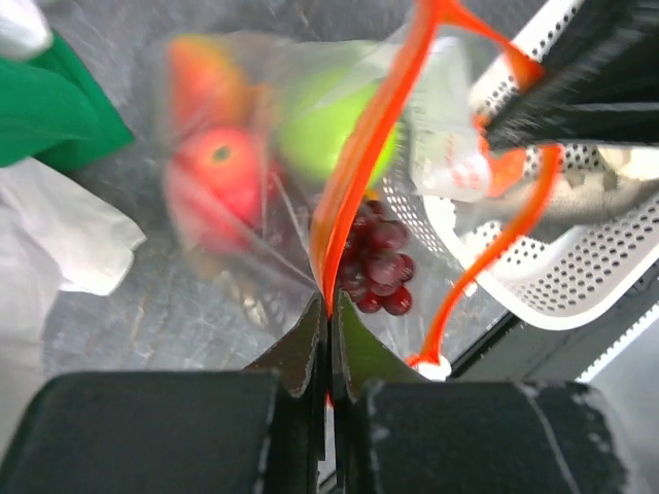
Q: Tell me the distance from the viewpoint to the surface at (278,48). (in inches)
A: About 14.6 in.
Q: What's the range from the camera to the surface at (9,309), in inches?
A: About 10.0 in.
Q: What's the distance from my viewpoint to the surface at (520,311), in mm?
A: About 364 mm.
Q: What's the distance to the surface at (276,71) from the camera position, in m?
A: About 0.368 m.
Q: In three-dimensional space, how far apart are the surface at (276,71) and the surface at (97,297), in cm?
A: About 27.3 cm.
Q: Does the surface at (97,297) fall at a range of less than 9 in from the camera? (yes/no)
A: No.
